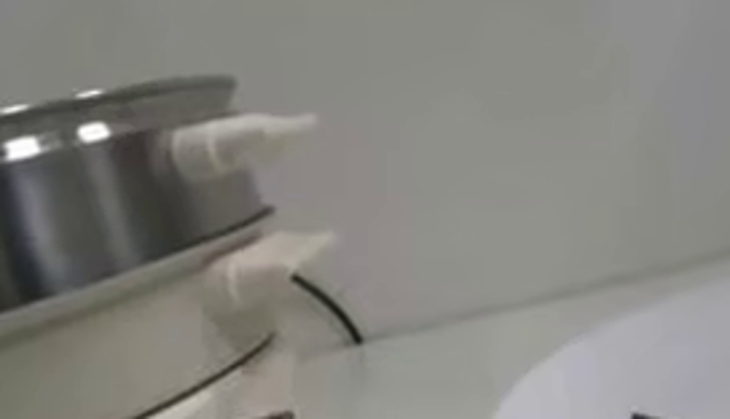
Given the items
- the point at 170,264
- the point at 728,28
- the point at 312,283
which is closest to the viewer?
the point at 170,264

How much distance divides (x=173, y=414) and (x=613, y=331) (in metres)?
0.252

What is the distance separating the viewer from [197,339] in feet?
1.291

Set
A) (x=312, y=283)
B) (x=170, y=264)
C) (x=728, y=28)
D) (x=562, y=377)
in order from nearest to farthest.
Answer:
1. (x=170, y=264)
2. (x=562, y=377)
3. (x=728, y=28)
4. (x=312, y=283)

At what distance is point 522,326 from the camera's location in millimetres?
667

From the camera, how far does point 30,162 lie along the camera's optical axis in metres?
0.353

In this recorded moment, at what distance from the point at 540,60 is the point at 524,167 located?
0.088 m

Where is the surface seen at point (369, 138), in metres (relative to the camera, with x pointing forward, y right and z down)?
(0.743, 0.005, -0.059)

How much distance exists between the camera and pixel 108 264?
365 millimetres

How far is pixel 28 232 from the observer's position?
0.350 m

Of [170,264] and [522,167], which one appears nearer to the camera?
[170,264]

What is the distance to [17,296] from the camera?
346mm

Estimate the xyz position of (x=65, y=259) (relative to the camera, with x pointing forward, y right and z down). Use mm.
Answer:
(355, -116, 20)

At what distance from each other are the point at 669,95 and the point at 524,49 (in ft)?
0.398

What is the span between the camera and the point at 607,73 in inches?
27.66

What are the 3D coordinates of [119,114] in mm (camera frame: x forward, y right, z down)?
(381, -102, -40)

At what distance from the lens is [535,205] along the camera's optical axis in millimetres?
731

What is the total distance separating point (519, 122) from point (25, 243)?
45.9 cm

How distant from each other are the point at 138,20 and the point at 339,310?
11.66 inches

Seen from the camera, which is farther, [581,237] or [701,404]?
[581,237]

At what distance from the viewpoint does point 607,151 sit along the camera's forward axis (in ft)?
2.340

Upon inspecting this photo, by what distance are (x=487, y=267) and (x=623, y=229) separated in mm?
118
